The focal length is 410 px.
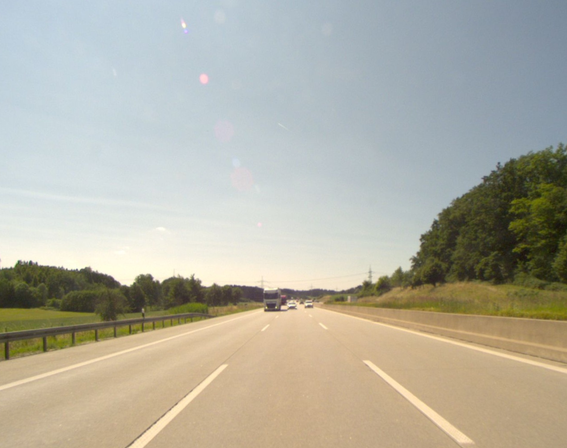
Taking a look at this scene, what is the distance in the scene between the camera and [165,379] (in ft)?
28.3

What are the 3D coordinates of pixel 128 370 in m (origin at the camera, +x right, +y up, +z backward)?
(-4.00, -3.77, -10.02)

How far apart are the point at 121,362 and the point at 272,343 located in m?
5.89

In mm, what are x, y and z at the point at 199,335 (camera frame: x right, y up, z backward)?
(-4315, -5742, -20222)

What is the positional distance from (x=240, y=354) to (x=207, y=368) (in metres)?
2.50

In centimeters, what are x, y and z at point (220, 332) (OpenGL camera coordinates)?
(-358, -615, -2243)

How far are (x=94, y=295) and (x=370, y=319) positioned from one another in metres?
40.4

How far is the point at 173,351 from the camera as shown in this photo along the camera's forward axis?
13.9m

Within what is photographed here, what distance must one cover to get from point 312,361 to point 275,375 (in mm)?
2074

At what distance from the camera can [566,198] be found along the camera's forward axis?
74353 millimetres

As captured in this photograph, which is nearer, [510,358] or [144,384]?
[144,384]

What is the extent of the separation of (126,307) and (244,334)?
41882mm

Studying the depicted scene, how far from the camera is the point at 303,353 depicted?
12.1m

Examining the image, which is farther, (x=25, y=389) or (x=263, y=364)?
(x=263, y=364)

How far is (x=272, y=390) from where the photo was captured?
7148 mm

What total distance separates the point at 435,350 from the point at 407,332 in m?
6.62

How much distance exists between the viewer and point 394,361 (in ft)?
33.0

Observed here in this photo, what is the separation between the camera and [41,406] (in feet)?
21.6

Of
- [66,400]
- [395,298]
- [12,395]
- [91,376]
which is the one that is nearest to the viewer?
[66,400]

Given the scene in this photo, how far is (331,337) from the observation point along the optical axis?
668 inches

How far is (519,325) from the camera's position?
1056 centimetres

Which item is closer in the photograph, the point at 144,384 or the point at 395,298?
the point at 144,384

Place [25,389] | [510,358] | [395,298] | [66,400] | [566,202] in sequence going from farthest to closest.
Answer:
[566,202], [395,298], [510,358], [25,389], [66,400]
